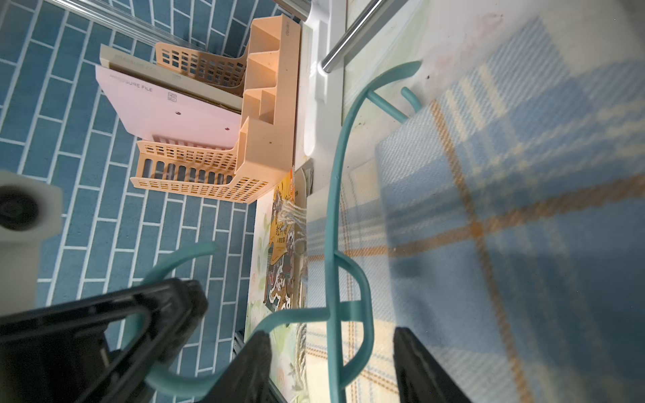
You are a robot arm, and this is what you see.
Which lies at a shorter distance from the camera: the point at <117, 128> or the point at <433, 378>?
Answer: the point at <433, 378>
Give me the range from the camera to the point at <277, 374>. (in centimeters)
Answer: around 37.7 cm
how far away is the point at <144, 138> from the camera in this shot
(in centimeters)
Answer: around 56.7 cm
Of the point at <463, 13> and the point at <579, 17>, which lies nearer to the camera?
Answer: the point at <579, 17>
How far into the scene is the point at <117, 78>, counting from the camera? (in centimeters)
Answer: around 36.5 cm
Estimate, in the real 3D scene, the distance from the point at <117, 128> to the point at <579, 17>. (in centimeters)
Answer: around 77.4 cm
